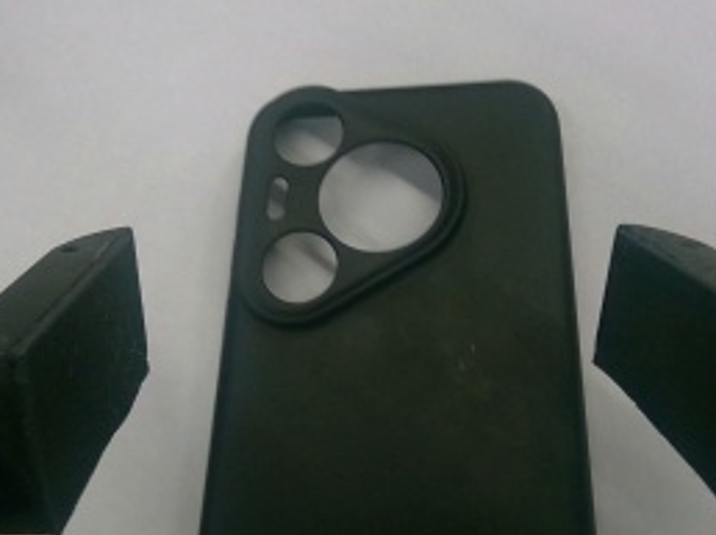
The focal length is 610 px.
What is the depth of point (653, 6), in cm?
16.1
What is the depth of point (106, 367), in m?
0.087
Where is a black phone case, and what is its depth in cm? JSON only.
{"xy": [398, 494], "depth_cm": 11.7}
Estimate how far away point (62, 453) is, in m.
0.075
